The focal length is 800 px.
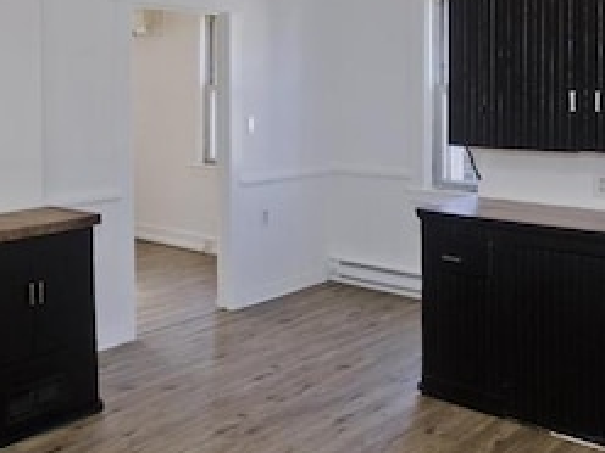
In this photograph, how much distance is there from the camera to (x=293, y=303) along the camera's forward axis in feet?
19.0

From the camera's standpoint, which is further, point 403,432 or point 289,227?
point 289,227

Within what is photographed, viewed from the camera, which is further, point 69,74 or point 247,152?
point 247,152

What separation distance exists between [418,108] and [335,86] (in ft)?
2.52

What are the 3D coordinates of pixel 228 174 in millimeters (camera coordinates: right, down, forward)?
(-513, -373, 5480)

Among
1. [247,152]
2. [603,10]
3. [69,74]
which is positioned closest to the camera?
[603,10]

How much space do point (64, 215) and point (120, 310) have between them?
123 centimetres

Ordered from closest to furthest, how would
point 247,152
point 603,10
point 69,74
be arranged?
point 603,10
point 69,74
point 247,152

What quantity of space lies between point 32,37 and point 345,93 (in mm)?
2873

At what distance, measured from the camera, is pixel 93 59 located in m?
4.50

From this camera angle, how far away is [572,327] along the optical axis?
3635 millimetres

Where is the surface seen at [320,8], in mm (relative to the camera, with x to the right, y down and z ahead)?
(141, -1694, 6024)

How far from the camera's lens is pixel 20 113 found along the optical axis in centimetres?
382

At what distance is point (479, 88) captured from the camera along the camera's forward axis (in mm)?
4053

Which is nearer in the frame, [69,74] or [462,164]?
[69,74]

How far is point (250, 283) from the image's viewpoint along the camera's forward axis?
5724 millimetres

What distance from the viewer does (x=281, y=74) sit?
5.77 meters

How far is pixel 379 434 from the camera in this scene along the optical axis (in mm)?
3706

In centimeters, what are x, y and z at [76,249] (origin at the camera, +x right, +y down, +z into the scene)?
(-104, 10, 371)

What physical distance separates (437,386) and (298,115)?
255cm

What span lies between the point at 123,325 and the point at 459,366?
2.03 meters

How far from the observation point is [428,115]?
5.74m

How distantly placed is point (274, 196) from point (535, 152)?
2.24 m
